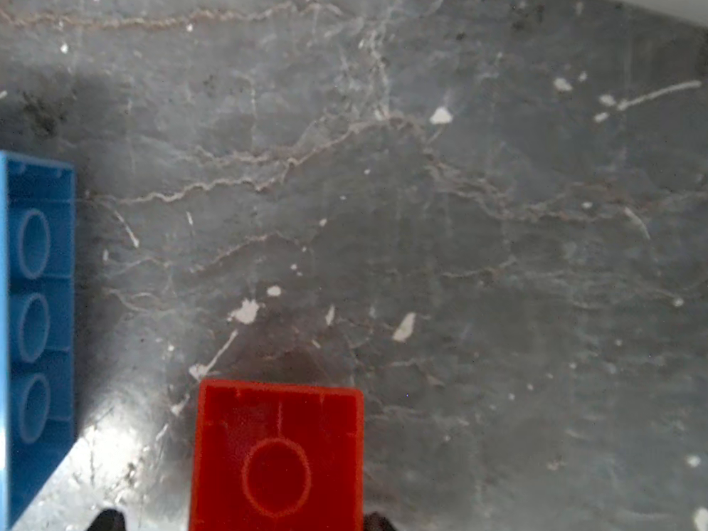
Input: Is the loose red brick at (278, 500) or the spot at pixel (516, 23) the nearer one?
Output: The loose red brick at (278, 500)
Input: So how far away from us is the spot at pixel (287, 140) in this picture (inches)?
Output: 4.2 in
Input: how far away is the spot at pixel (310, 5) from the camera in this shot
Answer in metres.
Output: 0.104 m
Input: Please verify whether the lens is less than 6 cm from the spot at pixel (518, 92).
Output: No
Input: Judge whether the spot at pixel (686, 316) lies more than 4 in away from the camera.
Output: Yes
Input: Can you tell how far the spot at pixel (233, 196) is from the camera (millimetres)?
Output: 106 mm
